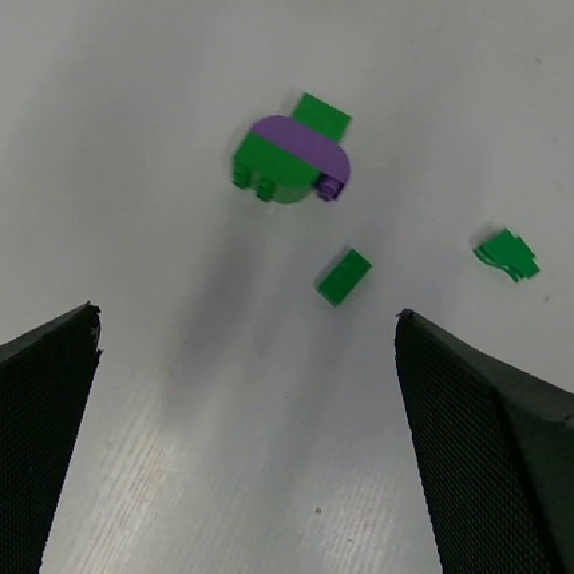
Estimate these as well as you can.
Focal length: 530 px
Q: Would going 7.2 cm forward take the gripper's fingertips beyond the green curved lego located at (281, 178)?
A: No
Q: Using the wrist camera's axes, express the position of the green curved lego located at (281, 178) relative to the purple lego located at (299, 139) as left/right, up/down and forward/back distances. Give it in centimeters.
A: 1.0 to the left, 2.3 down and 0.5 back
